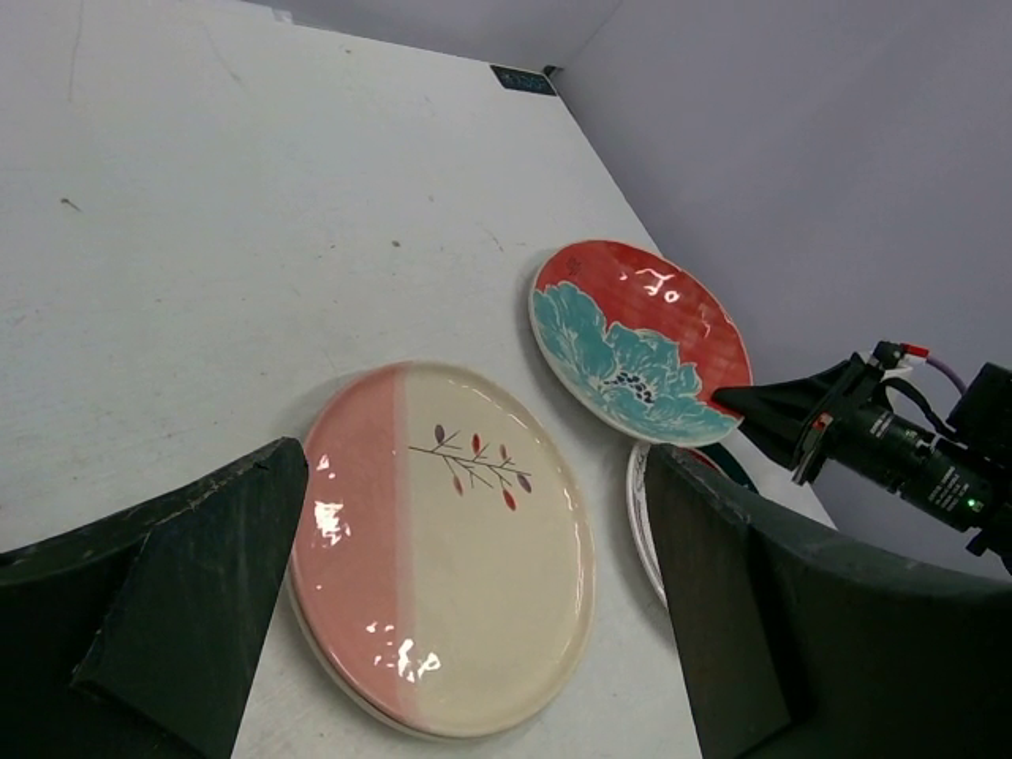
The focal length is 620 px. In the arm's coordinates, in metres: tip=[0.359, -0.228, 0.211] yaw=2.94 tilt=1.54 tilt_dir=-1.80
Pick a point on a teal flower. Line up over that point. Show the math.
Teal flower: pixel (626, 372)
Going straight down, the gripper lands at: (217, 633)
Offset right in the image ≈ 0.281 m
Offset up in the image ≈ 0.265 m
Image right, in the arm's axes = (cos(yaw), sin(yaw)) = (cos(2.94), sin(2.94)) = (-0.980, 0.200)
Image up, in the arm's axes = (-sin(yaw), cos(yaw)) = (-0.200, -0.980)
Move = offset right × image right + offset up × image up = 0.281 × (-0.980, 0.200) + 0.265 × (-0.200, -0.980) = (-0.328, -0.203) m
Goal = tip + move = (0.359, -0.228) + (-0.328, -0.203) = (0.031, -0.431) m
Length of the move = √((-0.328)² + (-0.203)²) = 0.386 m
Lined up already (within 0.02 m)? 0.386 ≥ 0.02, so no
